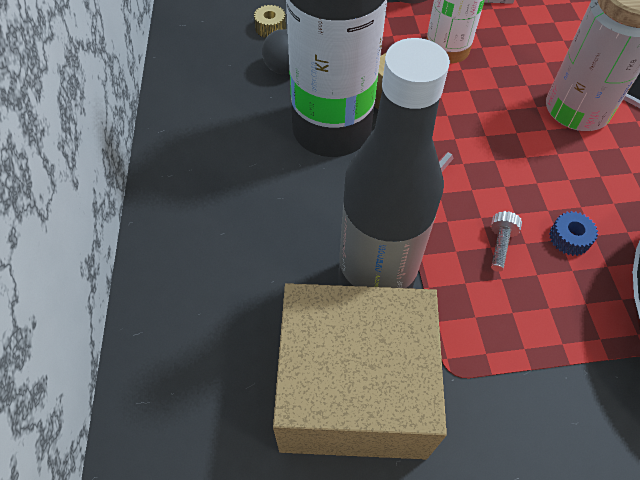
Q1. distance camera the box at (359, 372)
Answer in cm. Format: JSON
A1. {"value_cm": 35.8}

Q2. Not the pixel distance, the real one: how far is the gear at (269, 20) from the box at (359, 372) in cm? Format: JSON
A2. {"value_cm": 41.1}

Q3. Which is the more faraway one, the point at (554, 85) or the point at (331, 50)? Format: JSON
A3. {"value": "point at (554, 85)"}

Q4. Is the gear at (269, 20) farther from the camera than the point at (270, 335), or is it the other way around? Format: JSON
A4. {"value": "gear at (269, 20)"}

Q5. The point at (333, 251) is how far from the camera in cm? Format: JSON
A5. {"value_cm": 48.7}

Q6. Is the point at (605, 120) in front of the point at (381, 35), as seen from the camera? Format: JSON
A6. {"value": false}

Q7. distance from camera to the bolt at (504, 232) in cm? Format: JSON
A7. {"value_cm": 47.6}

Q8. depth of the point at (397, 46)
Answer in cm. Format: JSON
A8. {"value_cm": 27.8}

